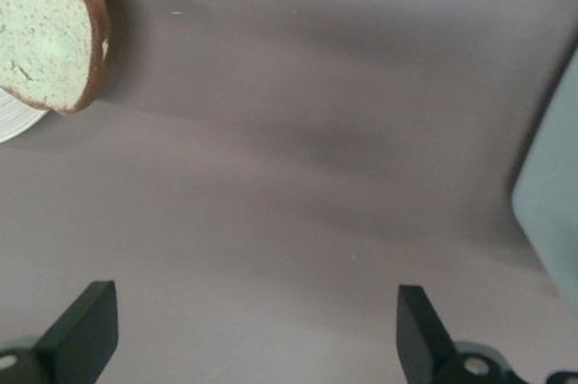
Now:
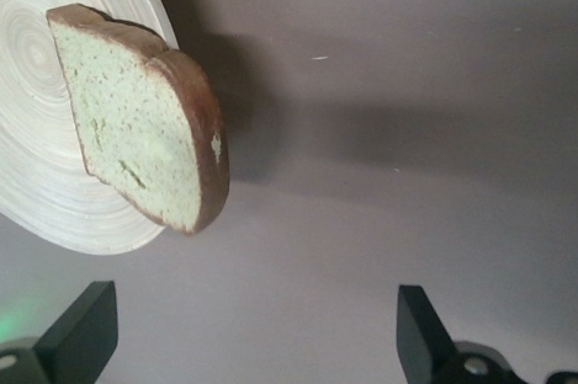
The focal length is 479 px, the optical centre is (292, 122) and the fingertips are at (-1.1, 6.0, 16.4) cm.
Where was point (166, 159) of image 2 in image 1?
[62, 54]
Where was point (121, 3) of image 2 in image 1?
out of view
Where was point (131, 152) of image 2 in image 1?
[27, 50]
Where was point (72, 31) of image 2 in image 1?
out of view
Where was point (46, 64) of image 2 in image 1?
out of view
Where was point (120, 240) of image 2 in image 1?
out of view
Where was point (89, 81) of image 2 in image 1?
out of view
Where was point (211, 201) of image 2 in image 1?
[93, 86]
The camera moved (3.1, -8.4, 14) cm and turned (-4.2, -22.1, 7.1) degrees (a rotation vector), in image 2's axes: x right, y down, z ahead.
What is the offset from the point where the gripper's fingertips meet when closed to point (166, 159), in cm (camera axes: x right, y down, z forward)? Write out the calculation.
Same point in image 1: (62, 54)
Lens distortion: small
Corrected for the turn = (62, 54) rotated by (4.2, 22.1, -7.1) degrees = (253, 42)
Shift in y = 42 - 159 = -117 px
Pixels from centre = 42 - 122 = -80 px
Depth = (focal length * move down - pixels from centre * move ahead) / shift = (479 * (-8.4) - (-80) * 14) / (-117) = (-4023.6 - (-1120)) / (-117) = -2903.6 / (-117) = 24.8 cm
Right of the camera = (x - centre x) * depth / focal length = (166 - 292) * 24.8 / 479 = -6.5 cm
Down from the camera = (y - centre y) * depth / focal length = (159 - 122) * 24.8 / 479 = 1.9 cm
From the fingertips = (right, down, depth) - fingertips = (-6.5, 1.9, 24.8) - (-1.1, 6.0, 16.4) = (-5.4, -4.1, 8.4) cm
Between the fingers? no
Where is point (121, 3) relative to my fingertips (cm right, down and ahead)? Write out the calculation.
Same point in image 1: out of view, so can't triangulate
Depth by eye ≈ 26.8 cm
Right of the camera = (x - centre x) * depth / focal length = (121 - 292) * 26.8 / 479 = -9.6 cm
Down from the camera = (y - centre y) * depth / focal length = (3 - 122) * 26.8 / 479 = -6.7 cm
From the fingertips = (right, down, depth) - fingertips = (-9.6, -6.7, 26.8) - (-1.1, 6.0, 16.4) = (-8.5, -12.7, 10.4) cm
Between the fingers? no
